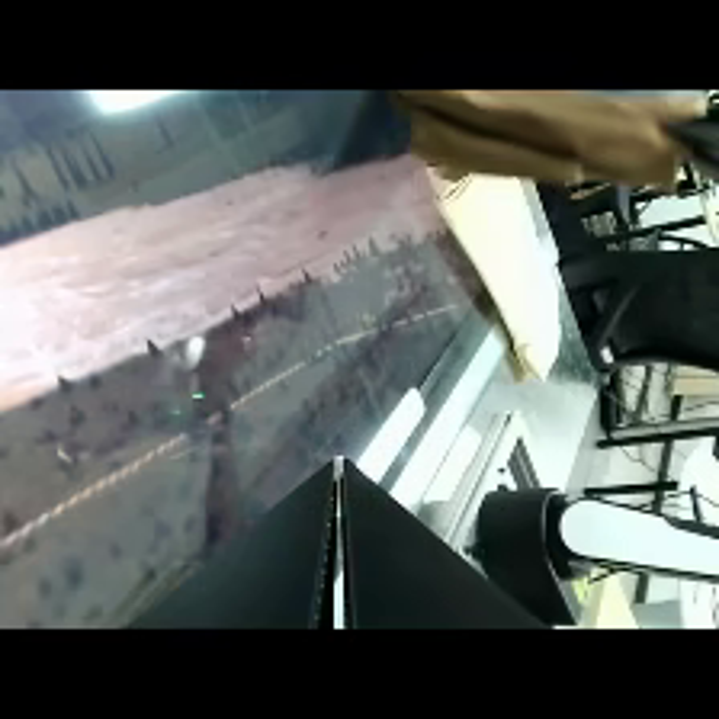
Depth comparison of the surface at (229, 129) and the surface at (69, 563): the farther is the surface at (229, 129).
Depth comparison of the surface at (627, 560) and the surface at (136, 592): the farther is the surface at (627, 560).
